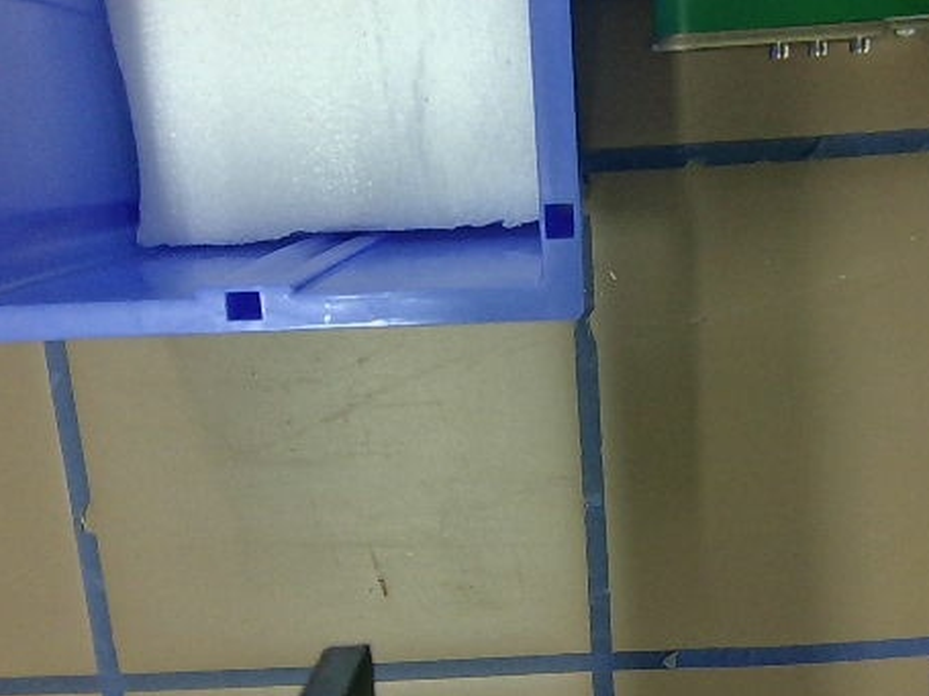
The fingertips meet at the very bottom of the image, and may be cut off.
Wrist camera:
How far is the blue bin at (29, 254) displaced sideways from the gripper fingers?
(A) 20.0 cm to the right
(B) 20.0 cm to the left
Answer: (B)
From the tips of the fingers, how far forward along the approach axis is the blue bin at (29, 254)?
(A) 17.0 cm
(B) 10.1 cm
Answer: (A)
